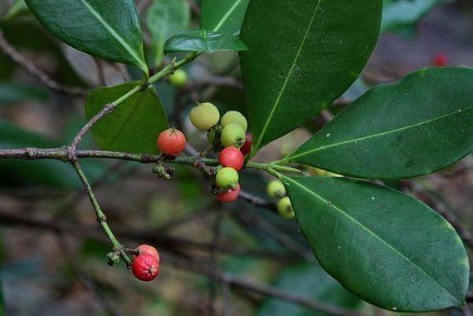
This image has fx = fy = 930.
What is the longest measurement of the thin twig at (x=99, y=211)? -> It measures roughly 1.4 inches.
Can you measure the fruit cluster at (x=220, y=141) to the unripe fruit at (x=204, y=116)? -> About 0.4 inches, straight-line.
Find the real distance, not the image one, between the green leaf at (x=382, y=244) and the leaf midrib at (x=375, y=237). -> roughly 0.1 inches
